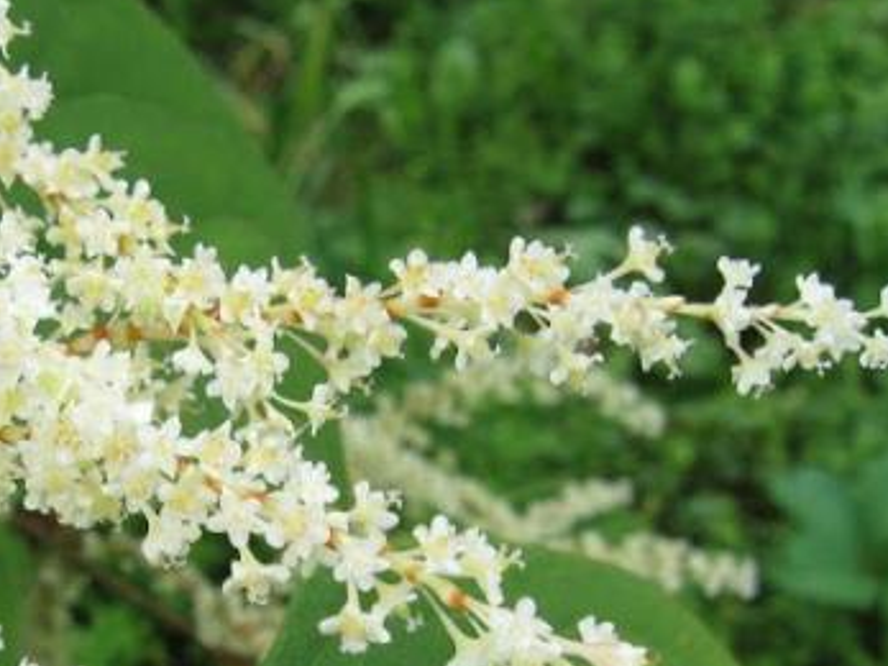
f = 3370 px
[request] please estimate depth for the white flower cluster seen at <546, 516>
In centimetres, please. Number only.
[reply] 37.1
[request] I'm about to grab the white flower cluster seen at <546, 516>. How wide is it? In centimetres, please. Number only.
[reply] 0.8
